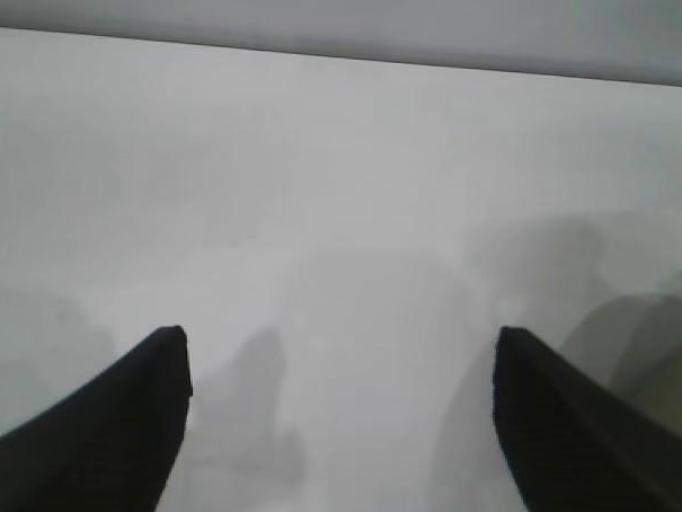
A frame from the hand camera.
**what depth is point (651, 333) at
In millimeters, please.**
358 millimeters

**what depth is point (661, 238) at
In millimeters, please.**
388 millimeters

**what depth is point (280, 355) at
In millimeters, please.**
262 millimeters

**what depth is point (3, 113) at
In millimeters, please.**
241 millimeters

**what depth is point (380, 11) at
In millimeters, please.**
314 millimeters

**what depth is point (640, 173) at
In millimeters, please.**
401 millimeters

